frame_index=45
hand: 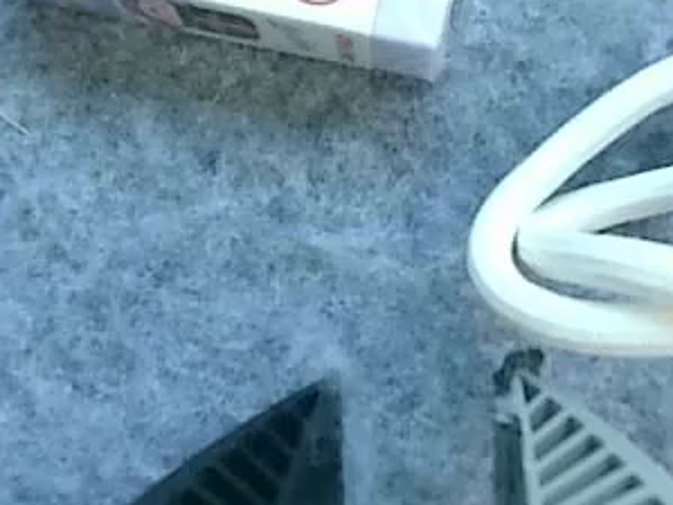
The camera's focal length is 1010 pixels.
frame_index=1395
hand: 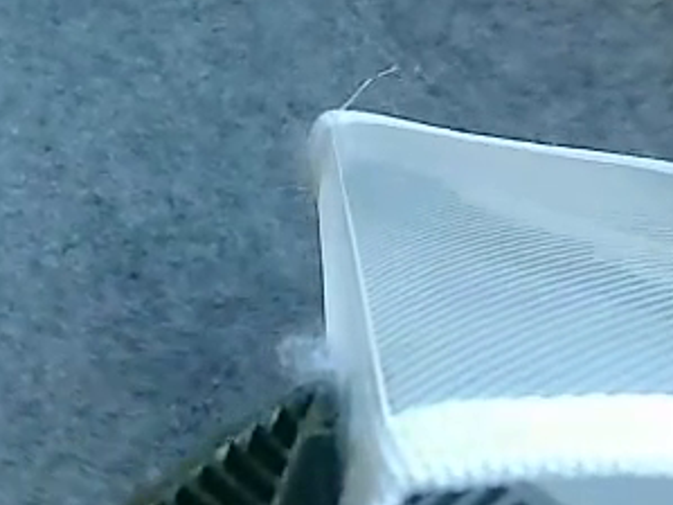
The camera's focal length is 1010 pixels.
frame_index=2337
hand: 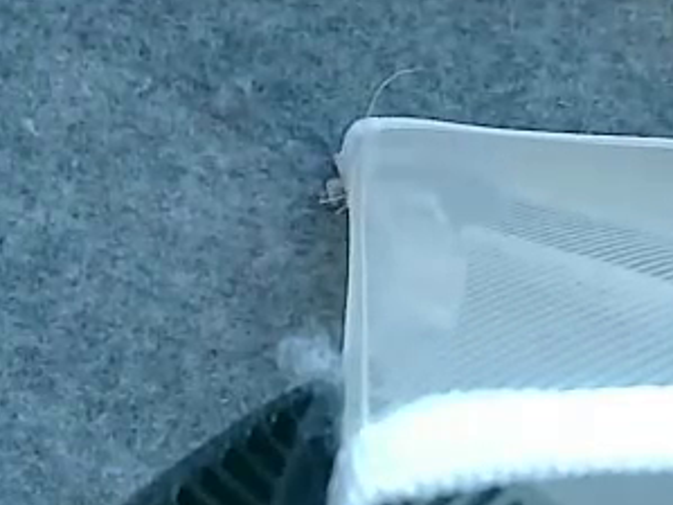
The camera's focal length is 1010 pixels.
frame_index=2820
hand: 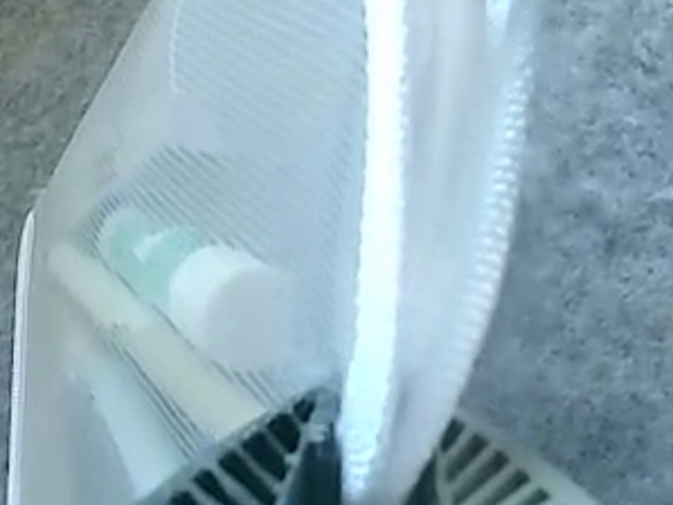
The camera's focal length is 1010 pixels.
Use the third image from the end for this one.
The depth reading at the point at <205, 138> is 15.0 inches.
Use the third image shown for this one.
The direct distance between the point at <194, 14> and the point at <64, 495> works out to 5.5 inches.
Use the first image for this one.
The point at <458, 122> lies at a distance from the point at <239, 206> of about 1.3 inches.
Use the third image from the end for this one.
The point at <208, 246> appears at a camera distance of 14.4 inches.
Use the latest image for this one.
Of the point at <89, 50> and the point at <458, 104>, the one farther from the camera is the point at <89, 50>.
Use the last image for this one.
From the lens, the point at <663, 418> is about 9.3 inches away.
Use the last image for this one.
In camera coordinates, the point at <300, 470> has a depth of 4.8 inches.
